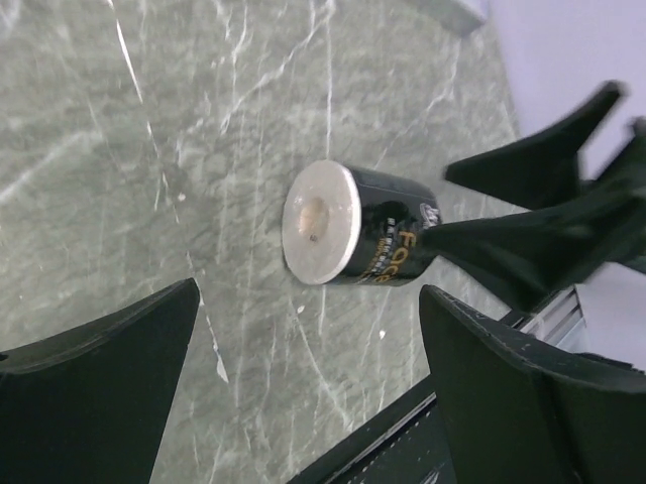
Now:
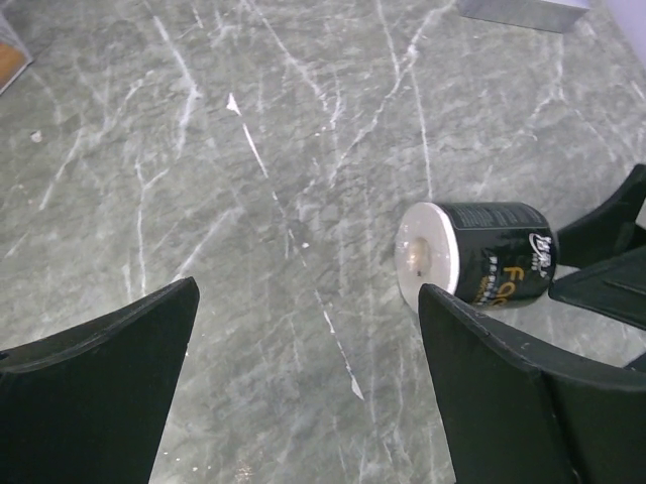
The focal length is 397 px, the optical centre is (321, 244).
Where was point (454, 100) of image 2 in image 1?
[364, 71]
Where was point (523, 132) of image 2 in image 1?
[417, 122]
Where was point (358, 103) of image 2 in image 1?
[267, 42]
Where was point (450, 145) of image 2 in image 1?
[353, 118]
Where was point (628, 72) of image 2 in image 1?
[500, 92]
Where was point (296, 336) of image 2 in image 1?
hidden
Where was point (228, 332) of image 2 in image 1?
[62, 295]
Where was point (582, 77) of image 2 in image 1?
[469, 84]
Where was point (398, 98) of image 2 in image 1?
[309, 50]
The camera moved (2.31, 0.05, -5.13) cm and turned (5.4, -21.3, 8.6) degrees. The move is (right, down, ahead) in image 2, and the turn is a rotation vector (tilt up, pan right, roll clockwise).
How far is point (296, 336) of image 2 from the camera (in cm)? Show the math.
Same point in image 1: hidden, so can't triangulate
Depth by eye ≈ 35.6 cm
